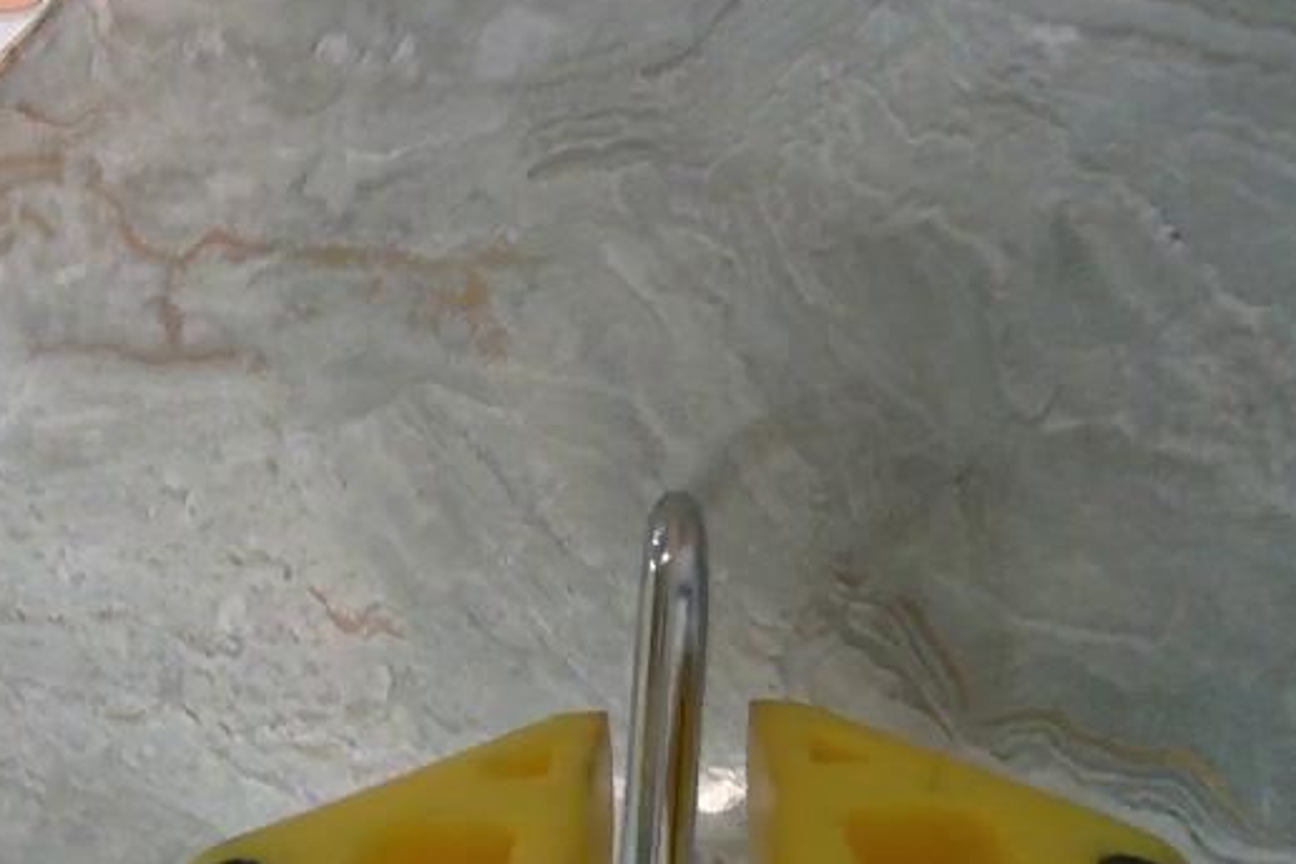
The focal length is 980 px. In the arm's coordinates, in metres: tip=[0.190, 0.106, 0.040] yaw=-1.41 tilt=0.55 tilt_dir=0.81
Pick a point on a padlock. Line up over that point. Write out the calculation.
Padlock: pixel (671, 624)
Spot straight below the gripper: (759, 671)
Error right in the image ≈ -0.008 m
Error up in the image ≈ 0.006 m
Image right, in the arm's axes = (cos(yaw), sin(yaw)) = (cos(-1.41), sin(-1.41)) = (0.160, -0.987)
Image up, in the arm's axes = (-sin(yaw), cos(yaw)) = (0.987, 0.160)
Move = error right × image right + error up × image up = -0.008 × (0.160, -0.987) + 0.006 × (0.987, 0.160) = (0.005, 0.009) m
Goal = tip + move = (0.190, 0.106) + (0.005, 0.009) = (0.195, 0.115) m
Length of the move = √(0.005² + 0.009²) = 0.010 m
Lined up already (within 0.02 m)? 0.010 < 0.02, so yes
